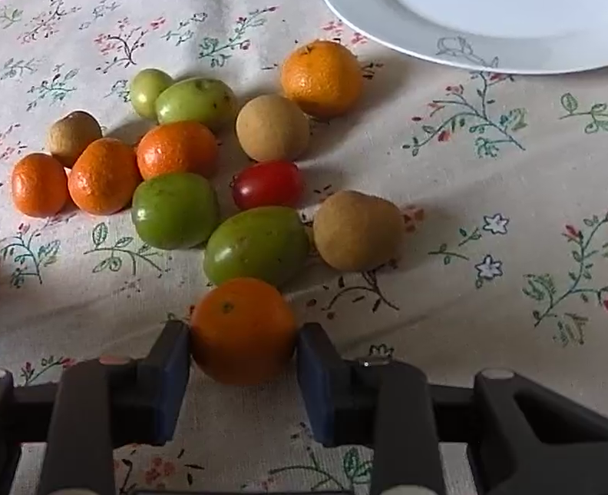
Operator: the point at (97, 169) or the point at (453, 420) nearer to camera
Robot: the point at (453, 420)
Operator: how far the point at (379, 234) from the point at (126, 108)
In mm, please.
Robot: 169 mm
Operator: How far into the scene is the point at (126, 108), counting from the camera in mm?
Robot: 280 mm
